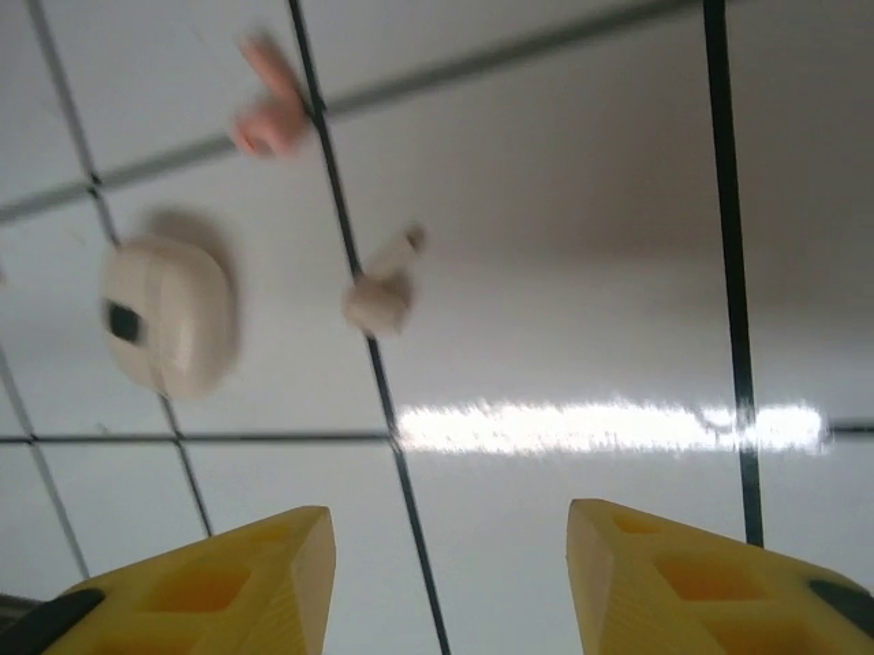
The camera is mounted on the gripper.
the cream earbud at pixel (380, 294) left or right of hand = left
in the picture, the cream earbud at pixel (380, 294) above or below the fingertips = above
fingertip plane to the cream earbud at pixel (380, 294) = 8 cm
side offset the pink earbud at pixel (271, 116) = 5 cm to the left
